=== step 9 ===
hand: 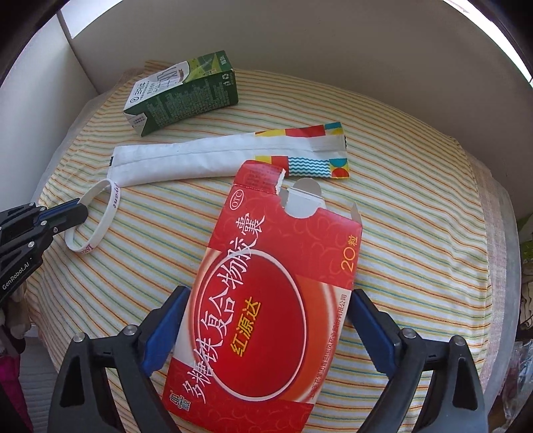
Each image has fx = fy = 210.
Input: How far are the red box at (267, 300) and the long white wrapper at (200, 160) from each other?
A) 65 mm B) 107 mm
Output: B
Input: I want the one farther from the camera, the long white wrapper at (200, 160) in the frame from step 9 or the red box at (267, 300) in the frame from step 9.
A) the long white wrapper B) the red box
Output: A
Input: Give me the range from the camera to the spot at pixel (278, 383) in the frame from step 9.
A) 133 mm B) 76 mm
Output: B
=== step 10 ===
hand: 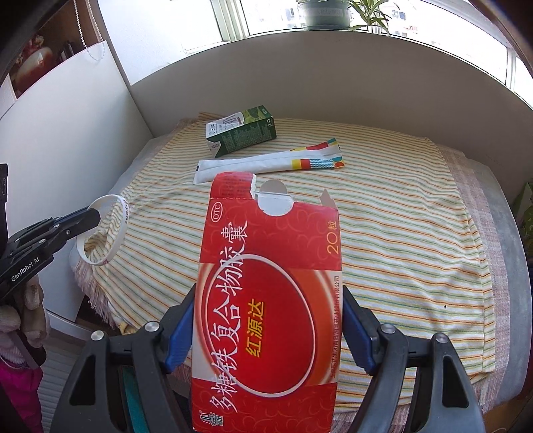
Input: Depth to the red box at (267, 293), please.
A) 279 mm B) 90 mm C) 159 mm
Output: B
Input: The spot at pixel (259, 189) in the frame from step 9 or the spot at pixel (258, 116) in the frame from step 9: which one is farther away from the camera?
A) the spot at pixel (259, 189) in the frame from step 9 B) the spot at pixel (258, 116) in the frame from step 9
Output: B
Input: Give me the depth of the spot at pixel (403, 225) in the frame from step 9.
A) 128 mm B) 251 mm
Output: A
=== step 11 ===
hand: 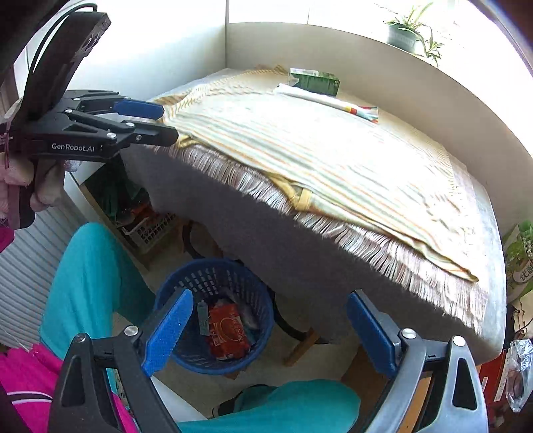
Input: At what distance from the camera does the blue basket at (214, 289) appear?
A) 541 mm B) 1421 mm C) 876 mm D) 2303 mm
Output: A
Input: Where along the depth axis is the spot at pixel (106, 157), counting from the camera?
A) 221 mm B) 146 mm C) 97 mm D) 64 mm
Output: C
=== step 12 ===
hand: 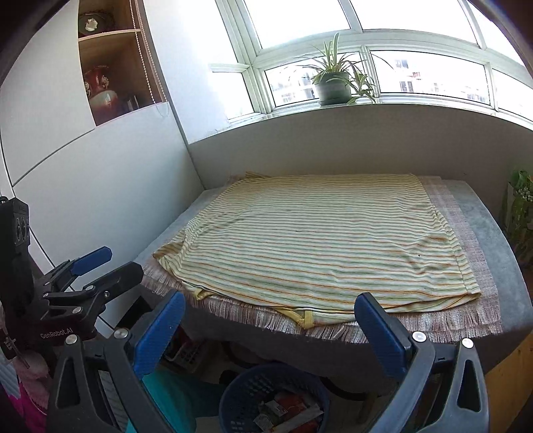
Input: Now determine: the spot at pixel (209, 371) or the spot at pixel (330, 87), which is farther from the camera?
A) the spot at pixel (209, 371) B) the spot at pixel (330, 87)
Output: A
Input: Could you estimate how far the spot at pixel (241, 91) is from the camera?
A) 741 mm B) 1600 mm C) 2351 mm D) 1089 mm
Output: D
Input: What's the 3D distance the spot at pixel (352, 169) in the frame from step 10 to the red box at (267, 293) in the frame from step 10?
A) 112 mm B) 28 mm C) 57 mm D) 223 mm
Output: D
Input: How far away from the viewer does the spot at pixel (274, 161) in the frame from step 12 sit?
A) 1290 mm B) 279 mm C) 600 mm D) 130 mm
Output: C
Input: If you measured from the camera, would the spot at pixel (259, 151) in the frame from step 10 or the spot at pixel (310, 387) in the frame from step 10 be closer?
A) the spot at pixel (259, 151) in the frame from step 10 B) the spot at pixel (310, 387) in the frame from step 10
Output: B
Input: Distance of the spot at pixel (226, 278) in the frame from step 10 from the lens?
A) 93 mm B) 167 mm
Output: A
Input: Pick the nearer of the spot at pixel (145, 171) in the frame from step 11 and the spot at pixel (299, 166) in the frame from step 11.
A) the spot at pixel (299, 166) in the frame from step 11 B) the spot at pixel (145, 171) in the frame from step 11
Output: A
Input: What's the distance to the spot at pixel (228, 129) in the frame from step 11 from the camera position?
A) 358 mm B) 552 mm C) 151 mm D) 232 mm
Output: D
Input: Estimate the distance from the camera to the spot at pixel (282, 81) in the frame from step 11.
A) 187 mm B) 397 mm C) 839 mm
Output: B
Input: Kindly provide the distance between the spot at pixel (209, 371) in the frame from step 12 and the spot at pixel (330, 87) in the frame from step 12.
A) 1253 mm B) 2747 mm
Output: A
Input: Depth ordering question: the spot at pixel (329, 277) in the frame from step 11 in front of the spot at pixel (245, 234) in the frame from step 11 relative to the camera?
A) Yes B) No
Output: A
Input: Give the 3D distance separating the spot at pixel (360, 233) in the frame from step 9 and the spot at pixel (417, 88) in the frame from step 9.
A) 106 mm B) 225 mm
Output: B
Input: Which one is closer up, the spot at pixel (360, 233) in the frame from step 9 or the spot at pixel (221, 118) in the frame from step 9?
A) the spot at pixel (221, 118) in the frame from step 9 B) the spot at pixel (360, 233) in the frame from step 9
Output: B
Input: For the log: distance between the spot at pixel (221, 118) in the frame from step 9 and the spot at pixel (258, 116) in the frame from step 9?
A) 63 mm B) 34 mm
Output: B
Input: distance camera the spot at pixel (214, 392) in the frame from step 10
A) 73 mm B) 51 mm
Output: A
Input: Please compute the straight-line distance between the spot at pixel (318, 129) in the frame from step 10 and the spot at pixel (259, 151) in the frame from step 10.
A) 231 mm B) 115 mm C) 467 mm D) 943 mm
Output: B
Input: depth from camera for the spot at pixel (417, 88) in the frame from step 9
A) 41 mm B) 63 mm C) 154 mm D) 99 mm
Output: C
